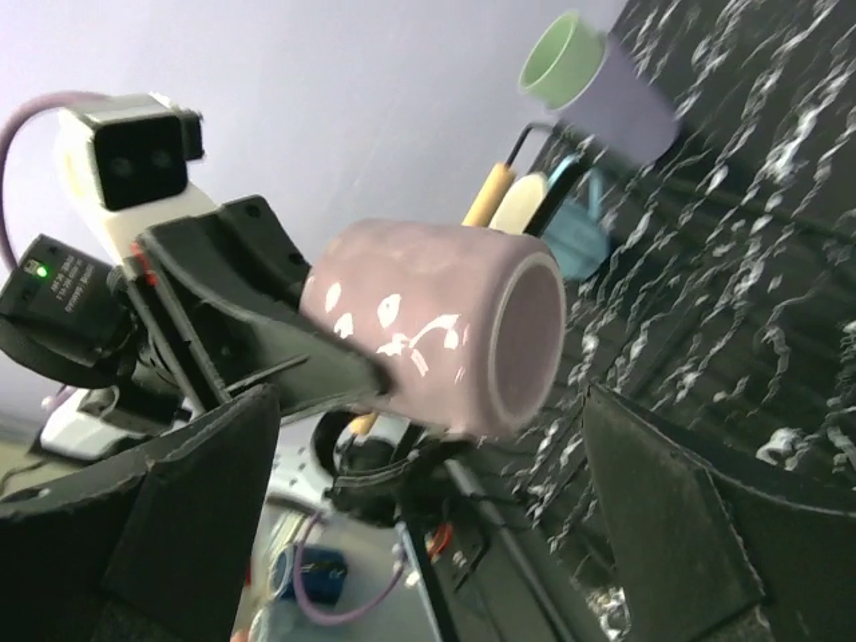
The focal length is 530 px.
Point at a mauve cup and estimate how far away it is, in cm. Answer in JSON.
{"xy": [456, 306], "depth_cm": 17.7}
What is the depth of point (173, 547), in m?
0.089
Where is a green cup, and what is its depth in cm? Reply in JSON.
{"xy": [563, 63], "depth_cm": 47.7}
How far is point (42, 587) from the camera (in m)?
0.060
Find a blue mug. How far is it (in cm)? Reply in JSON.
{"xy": [575, 234], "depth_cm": 52.7}
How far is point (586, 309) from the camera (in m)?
0.560
